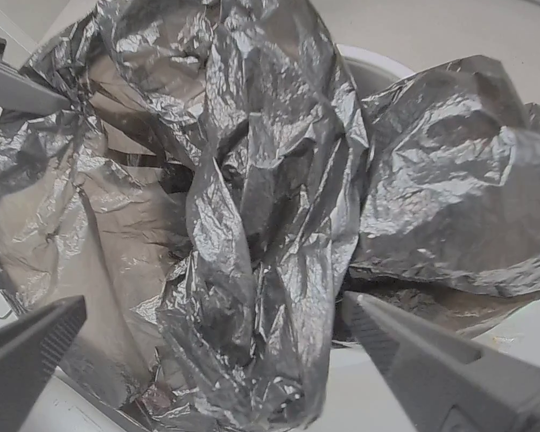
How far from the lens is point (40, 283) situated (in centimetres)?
10.8

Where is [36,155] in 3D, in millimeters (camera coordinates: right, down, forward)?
(-120, -27, 110)

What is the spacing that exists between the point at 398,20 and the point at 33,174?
24.99 inches

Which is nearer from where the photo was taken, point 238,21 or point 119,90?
point 238,21

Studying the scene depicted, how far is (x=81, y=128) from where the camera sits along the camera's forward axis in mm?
120

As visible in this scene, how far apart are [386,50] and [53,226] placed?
1.842ft

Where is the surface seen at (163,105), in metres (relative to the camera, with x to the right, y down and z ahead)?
(-0.045, -0.047, 0.106)

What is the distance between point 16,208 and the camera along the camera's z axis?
10.6 cm

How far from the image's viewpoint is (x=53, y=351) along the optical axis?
65 mm

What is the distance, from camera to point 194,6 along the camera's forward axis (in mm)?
99

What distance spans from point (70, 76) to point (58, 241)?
8.9cm

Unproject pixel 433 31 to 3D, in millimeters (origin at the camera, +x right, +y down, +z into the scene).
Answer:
(338, -331, 441)

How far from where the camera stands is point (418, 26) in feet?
1.47

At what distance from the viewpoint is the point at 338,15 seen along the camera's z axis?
1.578ft

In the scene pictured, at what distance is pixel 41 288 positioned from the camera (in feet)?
0.35

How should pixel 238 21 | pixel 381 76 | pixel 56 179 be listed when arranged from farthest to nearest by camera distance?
pixel 381 76, pixel 56 179, pixel 238 21

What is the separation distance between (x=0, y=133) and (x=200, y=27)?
0.12 metres

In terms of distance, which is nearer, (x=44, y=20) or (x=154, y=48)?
(x=154, y=48)

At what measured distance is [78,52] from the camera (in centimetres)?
10.7

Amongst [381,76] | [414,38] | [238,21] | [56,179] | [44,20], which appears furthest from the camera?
[44,20]

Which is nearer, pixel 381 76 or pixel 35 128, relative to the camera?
pixel 35 128

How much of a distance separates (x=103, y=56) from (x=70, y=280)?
119 millimetres

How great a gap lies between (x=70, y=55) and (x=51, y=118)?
0.04 meters
